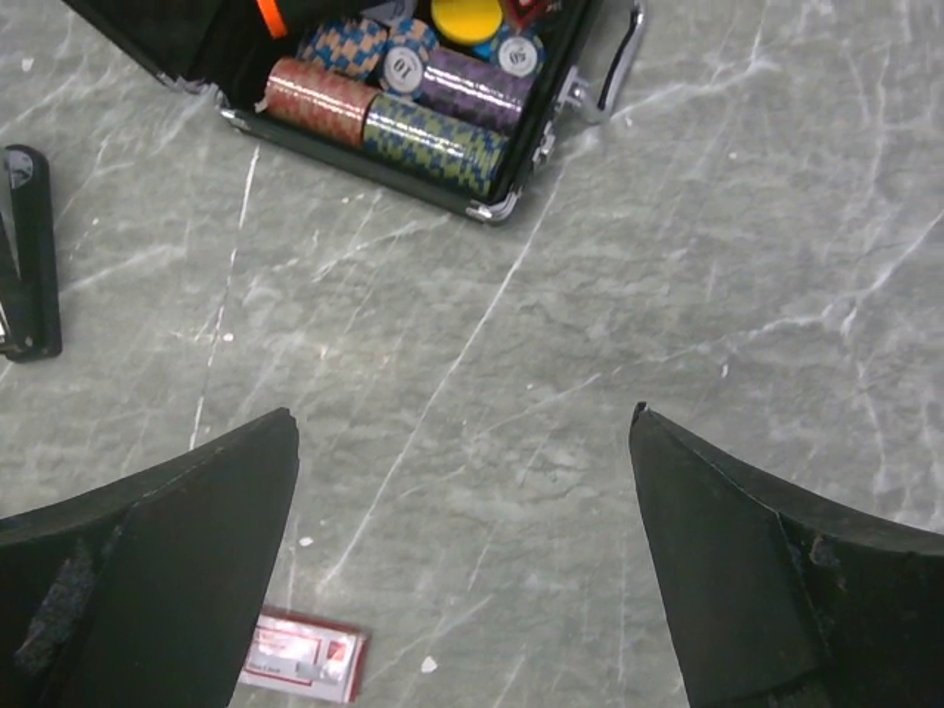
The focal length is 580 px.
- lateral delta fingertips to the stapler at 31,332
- Close to 28.0 cm to the left.
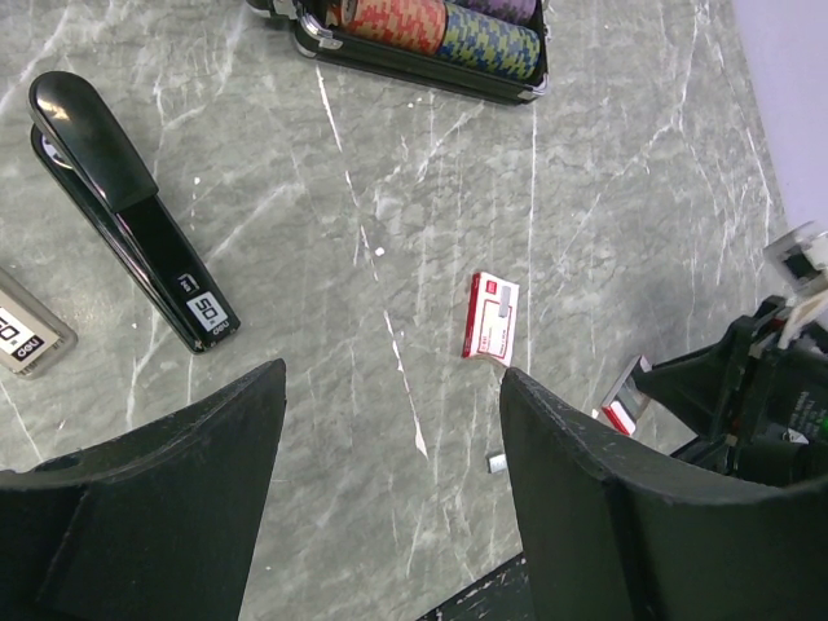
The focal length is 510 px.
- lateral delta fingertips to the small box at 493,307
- Close to 6.7 cm to the right.
